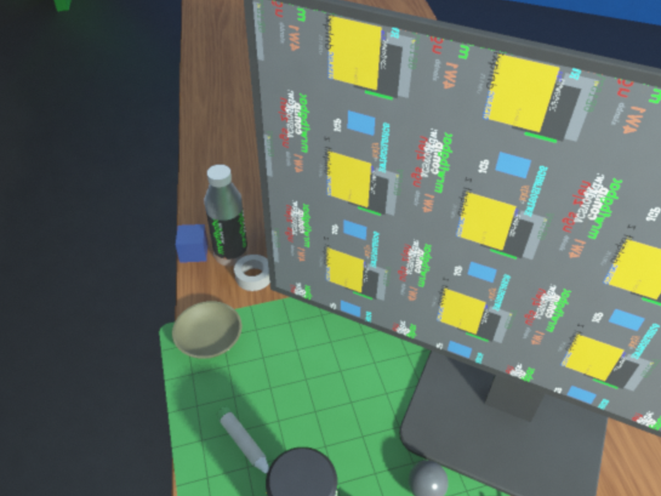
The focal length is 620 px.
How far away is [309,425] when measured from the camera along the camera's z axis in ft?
2.40

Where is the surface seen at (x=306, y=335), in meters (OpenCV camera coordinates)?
(-0.032, 0.116, 0.818)

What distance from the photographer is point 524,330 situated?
1.995 feet

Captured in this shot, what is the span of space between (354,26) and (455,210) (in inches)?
7.15

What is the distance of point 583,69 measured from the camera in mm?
408

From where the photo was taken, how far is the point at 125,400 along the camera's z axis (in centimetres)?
164.5

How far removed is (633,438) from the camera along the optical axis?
0.73 metres

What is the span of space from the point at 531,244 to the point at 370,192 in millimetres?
150

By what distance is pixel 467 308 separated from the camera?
0.62m

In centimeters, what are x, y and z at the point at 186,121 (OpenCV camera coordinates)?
(-26.9, -23.5, 113.8)

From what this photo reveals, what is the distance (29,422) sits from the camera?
1600 mm

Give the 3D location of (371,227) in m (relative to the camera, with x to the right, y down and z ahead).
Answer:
(0.040, -0.020, 0.601)

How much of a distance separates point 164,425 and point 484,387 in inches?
42.64

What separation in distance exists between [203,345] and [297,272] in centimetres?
18.8

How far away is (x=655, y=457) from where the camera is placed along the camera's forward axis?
2.332 feet

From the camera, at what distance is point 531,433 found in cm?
71.8

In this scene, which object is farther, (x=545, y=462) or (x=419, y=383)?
(x=419, y=383)

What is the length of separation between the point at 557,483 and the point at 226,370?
1.331ft

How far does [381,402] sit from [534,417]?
180 mm
